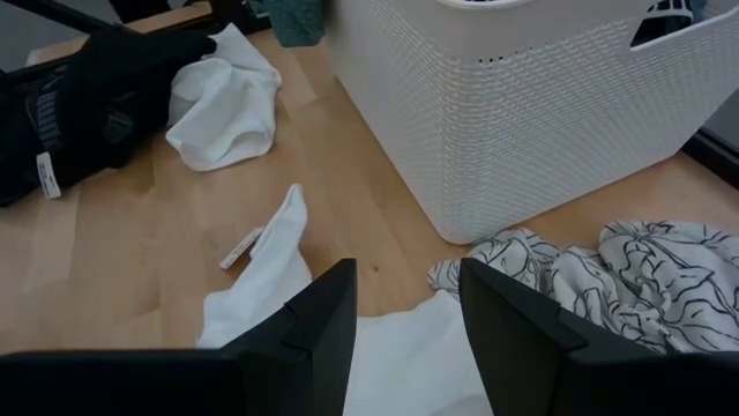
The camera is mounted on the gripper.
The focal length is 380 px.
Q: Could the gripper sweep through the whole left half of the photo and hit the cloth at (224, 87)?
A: Yes
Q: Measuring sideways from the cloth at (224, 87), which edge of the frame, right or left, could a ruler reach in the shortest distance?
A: Left
